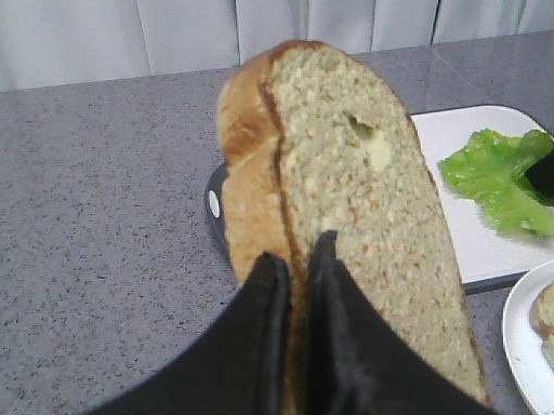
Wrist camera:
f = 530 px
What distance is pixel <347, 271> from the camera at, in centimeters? approximately 11.2 cm
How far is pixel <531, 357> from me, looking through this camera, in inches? approximately 13.6 in
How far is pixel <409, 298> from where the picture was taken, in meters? approximately 0.163 m
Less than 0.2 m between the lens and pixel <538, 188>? no
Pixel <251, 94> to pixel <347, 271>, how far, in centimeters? approximately 5.1 cm
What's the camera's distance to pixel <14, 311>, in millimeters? approximately 399 mm
